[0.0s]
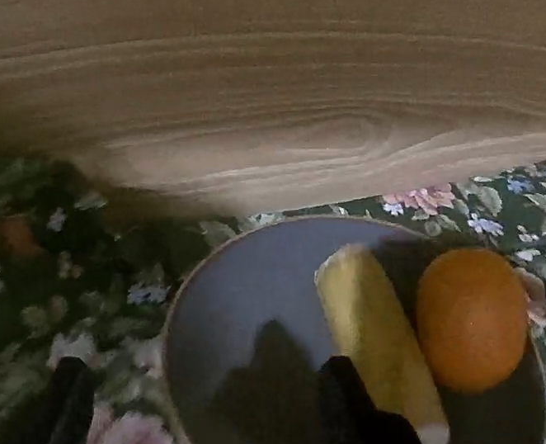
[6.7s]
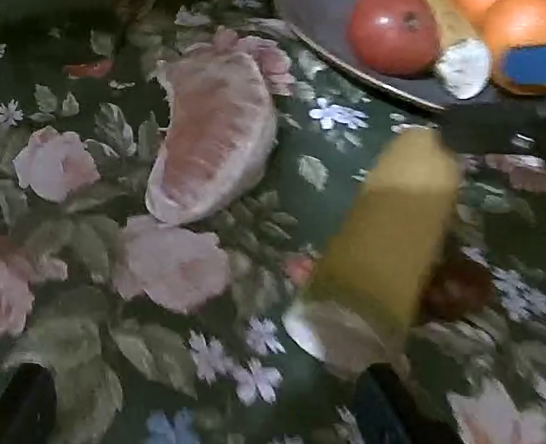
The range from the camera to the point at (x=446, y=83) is 25.9 cm.
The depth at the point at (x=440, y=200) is 17.2 cm.
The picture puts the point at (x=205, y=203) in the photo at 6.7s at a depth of 17.7 cm.
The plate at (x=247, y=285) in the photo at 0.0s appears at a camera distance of 26.1 cm.
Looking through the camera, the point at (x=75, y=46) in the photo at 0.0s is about 22.2 cm away.
